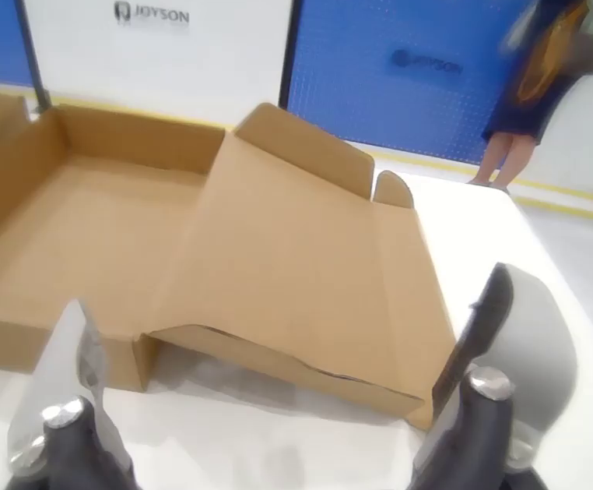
Question: Let me know the depth of the spot at pixel (x=408, y=135). Give it in metres. No need to be exact. Leave out the unit.
Answer: 2.4

Question: Looking at this photo, what's the depth of the spot at pixel (x=429, y=384) (metres)? No need to be exact. Leave out the unit.
Answer: 0.3

Question: How far does the spot at pixel (x=71, y=221) sit from the spot at pixel (x=326, y=1) (metres)? No need to be exact. Leave out the unit.
Answer: 2.0

Question: How far away from the viewer does the spot at pixel (x=114, y=279) sit (metres)? No need to be exact. Leave out the unit.
Answer: 0.3

